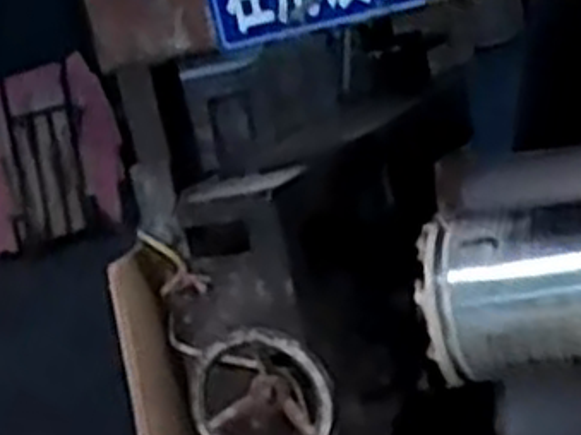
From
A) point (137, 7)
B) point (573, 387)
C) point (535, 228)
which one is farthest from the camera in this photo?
point (573, 387)

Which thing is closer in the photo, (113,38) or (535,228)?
(113,38)

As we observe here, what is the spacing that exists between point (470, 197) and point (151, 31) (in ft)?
1.43

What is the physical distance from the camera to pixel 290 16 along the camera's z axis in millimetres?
1160

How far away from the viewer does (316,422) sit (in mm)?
1200

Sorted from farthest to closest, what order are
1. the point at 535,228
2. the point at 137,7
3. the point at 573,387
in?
1. the point at 573,387
2. the point at 535,228
3. the point at 137,7

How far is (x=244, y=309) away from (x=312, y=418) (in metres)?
0.14

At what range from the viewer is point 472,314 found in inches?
52.83

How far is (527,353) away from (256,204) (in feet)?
1.21

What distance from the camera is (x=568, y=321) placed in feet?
4.33

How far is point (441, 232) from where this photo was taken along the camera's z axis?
138.0 cm

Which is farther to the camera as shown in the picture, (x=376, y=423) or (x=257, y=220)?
(x=376, y=423)

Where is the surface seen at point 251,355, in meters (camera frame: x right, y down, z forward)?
(-0.042, 0.146, 1.229)

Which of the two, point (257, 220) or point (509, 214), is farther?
point (509, 214)

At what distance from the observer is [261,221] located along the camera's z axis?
1222mm

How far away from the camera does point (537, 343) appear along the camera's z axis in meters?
1.33

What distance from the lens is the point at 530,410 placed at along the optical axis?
1.55 metres

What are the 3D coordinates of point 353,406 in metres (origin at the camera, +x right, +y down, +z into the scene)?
(0.077, 0.229, 1.403)

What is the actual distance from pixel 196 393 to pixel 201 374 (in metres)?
0.02

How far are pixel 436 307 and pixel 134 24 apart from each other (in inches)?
18.44

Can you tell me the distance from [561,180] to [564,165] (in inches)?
0.84

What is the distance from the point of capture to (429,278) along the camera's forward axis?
1.36m

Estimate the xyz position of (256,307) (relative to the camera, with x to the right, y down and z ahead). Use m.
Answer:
(-0.037, 0.096, 1.241)
